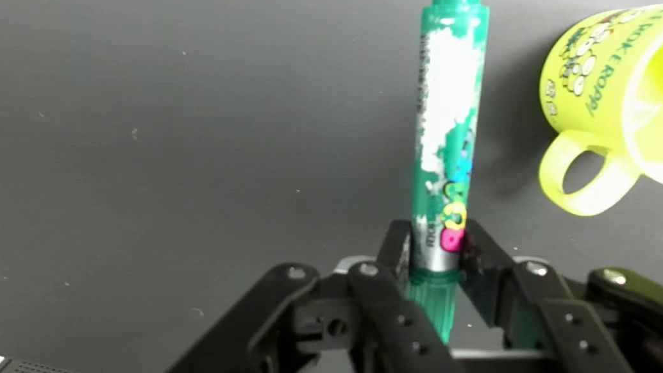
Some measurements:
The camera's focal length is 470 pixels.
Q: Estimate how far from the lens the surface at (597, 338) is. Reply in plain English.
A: In camera coordinates, the surface at (597, 338) has a depth of 8.9 cm.
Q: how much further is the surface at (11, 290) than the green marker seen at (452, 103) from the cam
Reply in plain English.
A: The camera's distance to the surface at (11, 290) is greater than its distance to the green marker seen at (452, 103) by 20.9 cm.
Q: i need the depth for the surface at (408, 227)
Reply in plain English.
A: Seen from the camera, the surface at (408, 227) lies at a depth of 16.1 cm.
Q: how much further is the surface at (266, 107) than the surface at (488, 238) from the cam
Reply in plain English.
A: With the surface at (488, 238) set to zero depth, the surface at (266, 107) sits at 16.2 cm.
